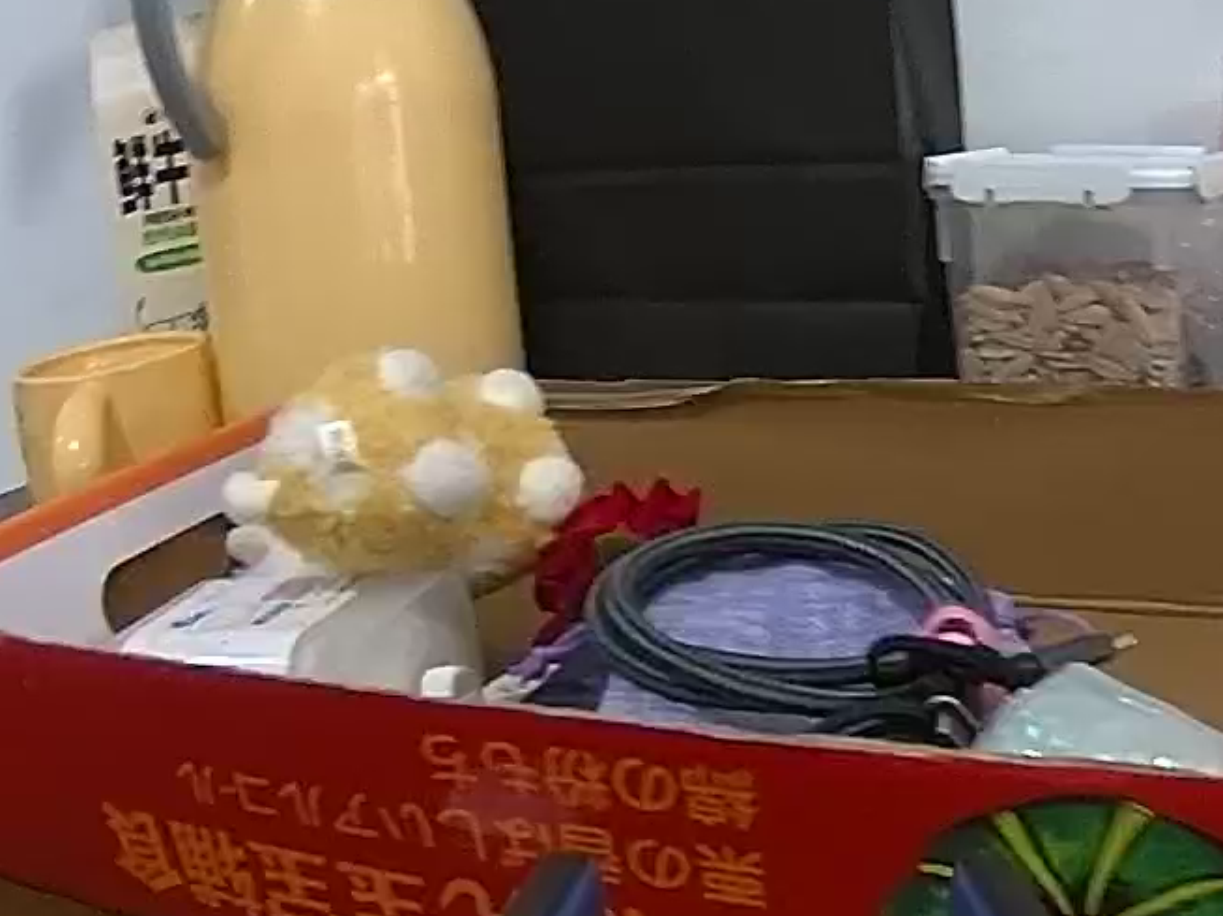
Prompt: If someone looks at this photo as it is, which side, right or left, should they search for the yellow plush toy?
Response: Left

Prompt: Measured horizontally, which side edge of the photo is a longer distance from the yellow plush toy: right or left?
Response: Right

